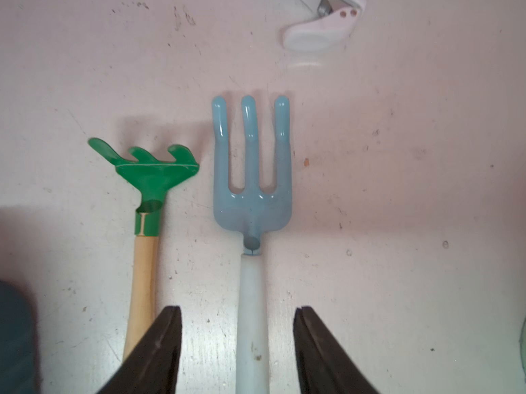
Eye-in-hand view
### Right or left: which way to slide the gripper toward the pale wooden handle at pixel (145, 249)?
left

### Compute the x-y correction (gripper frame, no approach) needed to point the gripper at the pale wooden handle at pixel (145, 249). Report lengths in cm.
left: 7.5, down: 2.5

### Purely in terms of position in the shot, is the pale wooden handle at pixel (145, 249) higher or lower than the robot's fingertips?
higher

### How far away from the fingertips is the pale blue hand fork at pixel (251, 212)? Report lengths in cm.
9.3

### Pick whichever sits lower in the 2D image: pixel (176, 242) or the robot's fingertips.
the robot's fingertips

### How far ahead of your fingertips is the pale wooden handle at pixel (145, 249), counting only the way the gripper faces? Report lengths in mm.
71

